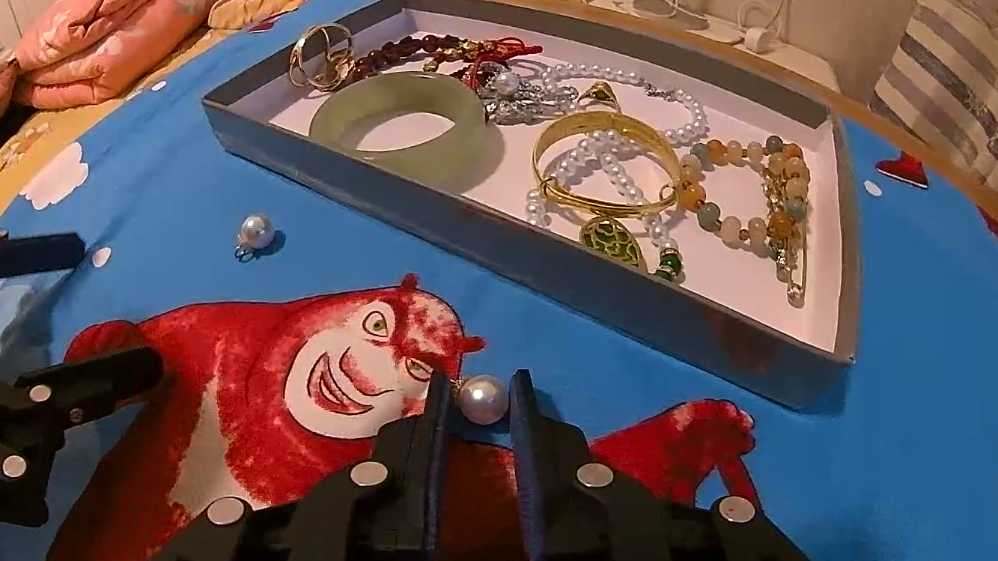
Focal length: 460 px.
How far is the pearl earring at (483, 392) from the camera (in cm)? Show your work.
True span ~ 1.4 cm
Opposite edges: (483, 375), (483, 425)
Apparent span = 425 - 375 = 50 px
Depth = focal length * true span / apparent span = 460 * 1.4 / 50 = 12.9 cm
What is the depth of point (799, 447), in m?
0.11
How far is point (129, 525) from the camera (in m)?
0.10
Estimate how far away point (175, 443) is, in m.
0.12
